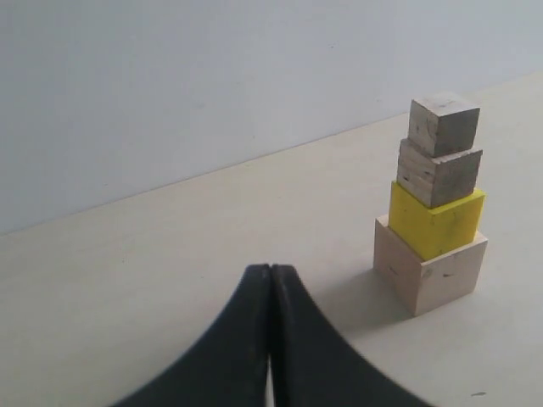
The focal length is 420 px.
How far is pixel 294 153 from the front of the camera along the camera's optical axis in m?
0.735

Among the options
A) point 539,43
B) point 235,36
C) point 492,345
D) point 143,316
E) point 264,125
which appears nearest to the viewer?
point 492,345

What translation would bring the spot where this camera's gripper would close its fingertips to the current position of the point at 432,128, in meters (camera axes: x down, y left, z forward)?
(-0.078, -0.131, 0.223)

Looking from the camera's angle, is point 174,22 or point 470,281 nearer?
point 470,281

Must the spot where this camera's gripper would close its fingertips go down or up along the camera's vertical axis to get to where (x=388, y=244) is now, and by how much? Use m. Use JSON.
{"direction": "down", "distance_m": 0.033}

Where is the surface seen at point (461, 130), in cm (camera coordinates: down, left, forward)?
(-4.5, -15.8, 34.5)

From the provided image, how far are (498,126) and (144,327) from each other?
2.141ft

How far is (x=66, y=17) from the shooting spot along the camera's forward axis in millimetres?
512

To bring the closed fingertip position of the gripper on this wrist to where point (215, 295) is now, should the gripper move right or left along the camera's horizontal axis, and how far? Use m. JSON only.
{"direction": "left", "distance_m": 0.066}

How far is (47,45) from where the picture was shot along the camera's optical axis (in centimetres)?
52.2

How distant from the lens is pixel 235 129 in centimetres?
68.9

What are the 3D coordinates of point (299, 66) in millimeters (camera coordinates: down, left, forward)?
(-189, -48, 670)

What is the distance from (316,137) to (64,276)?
1.510 feet

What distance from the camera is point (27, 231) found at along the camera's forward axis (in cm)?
64.3

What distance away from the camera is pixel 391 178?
64.9 cm

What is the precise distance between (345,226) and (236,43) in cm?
30.7

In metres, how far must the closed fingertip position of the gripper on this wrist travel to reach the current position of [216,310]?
0.385

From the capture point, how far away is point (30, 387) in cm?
43.1

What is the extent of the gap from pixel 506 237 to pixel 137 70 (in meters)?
0.530

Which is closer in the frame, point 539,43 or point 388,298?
point 388,298

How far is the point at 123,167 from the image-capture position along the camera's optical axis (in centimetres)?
65.2

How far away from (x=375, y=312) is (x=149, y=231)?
1.096 feet

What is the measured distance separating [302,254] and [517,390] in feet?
0.849

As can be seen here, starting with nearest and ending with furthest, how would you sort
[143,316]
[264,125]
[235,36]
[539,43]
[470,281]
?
1. [470,281]
2. [143,316]
3. [235,36]
4. [264,125]
5. [539,43]

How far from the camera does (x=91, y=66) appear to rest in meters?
0.554

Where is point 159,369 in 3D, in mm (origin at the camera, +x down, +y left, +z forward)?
(189, 113, 431)

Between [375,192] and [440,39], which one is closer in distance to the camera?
[375,192]
